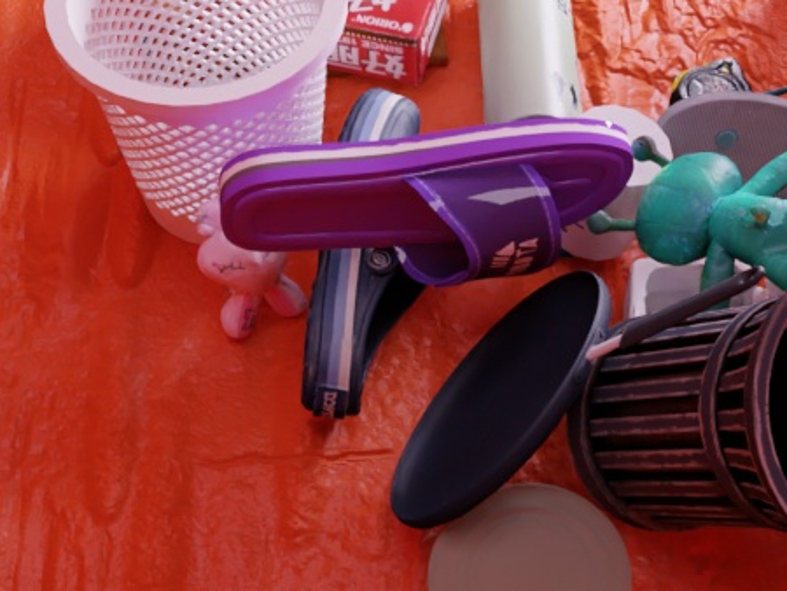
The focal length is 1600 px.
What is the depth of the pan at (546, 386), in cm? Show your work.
Edge pixels: (418, 528), (744, 270)
Physical size parallel to the image plane ≈ 25.2 cm
Size in pixels = √((744 - 418)² + (528 - 270)²) = 416 px
Distance = focal length × physical size / size in pixels = 1600 × 25.2 / 416 = 96.9 cm
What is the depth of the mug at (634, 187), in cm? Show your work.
Edge pixels: (629, 107), (604, 261)
Physical size parallel to the image plane ≈ 11.4 cm
Size in pixels = √((629 - 604)² + (261 - 107)²) = 156 px
Distance = focal length × physical size / size in pixels = 1600 × 11.4 / 156 = 116.9 cm
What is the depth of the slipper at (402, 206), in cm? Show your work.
Edge pixels: (218, 224), (629, 177)
Physical size parallel to the image plane ≈ 26.6 cm
Size in pixels = √((629 - 218)² + (224 - 177)²) = 414 px
Distance = focal length × physical size / size in pixels = 1600 × 26.6 / 414 = 102.8 cm
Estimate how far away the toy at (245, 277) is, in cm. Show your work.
Edge pixels: (200, 207), (252, 329)
Physical size parallel to the image plane ≈ 9.2 cm
Size in pixels = √((252 - 200)² + (329 - 207)²) = 133 px
Distance = focal length × physical size / size in pixels = 1600 × 9.2 / 133 = 110.7 cm
